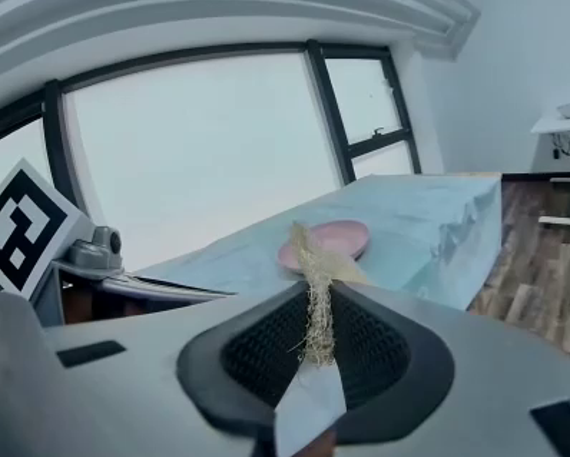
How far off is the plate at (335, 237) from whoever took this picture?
24.8 in

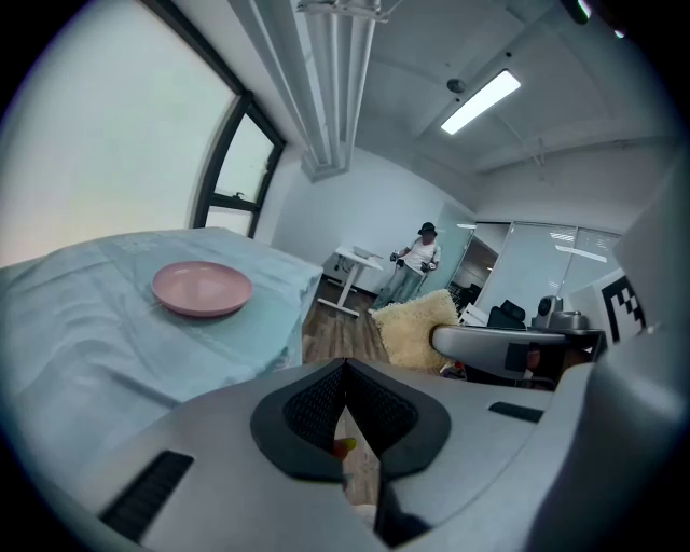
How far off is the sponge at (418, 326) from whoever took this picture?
5.4 in

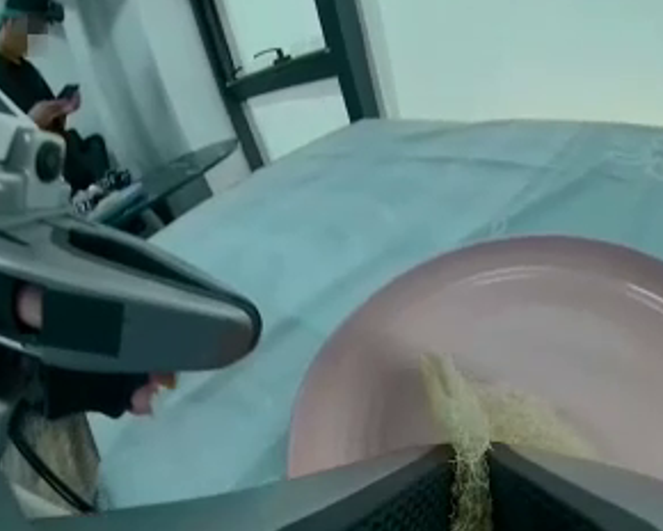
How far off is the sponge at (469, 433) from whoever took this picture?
3.6 in

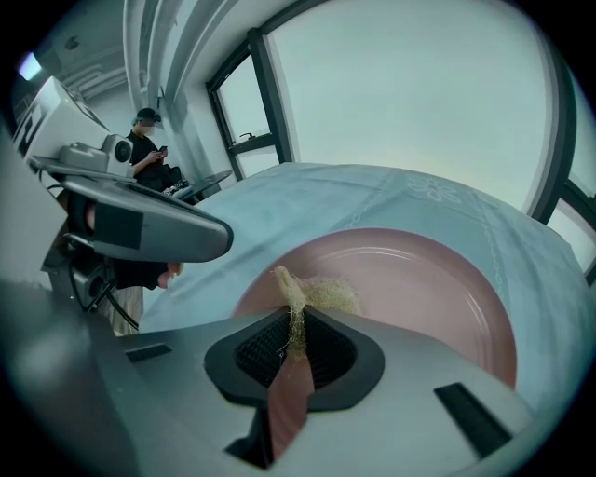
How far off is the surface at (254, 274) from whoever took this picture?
7.0 in

